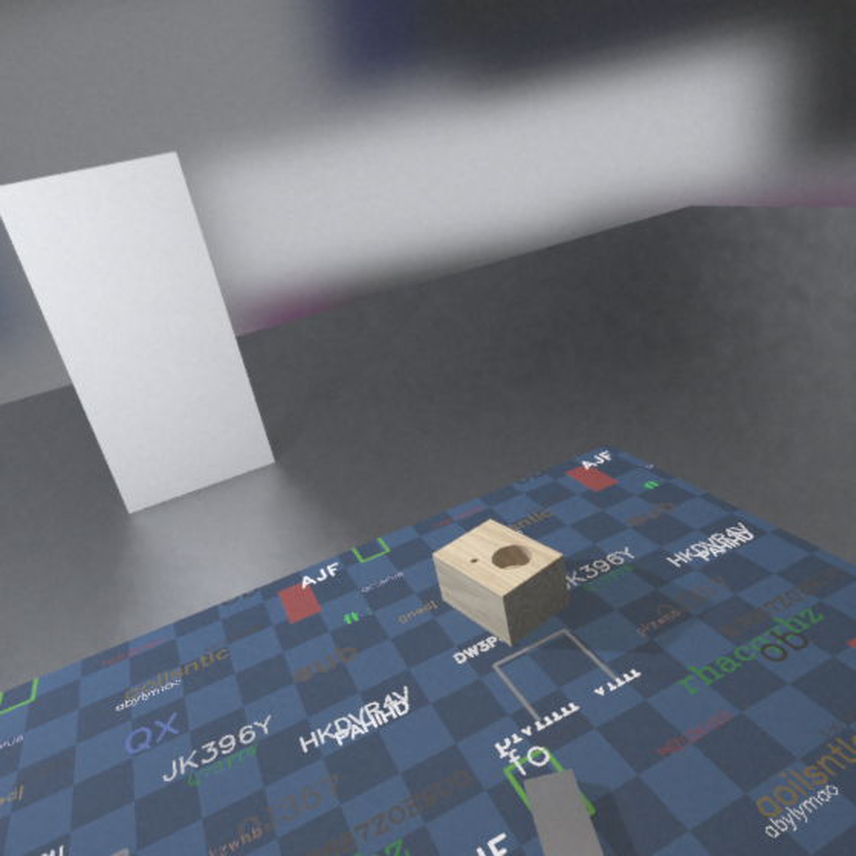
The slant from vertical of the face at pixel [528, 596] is 0 deg.
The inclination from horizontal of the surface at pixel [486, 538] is 0 deg.
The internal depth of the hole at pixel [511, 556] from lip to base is 0.8 inches.
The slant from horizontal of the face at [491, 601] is 89 deg.
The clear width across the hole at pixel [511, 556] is 1.4 inches.
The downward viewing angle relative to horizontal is 23 deg.
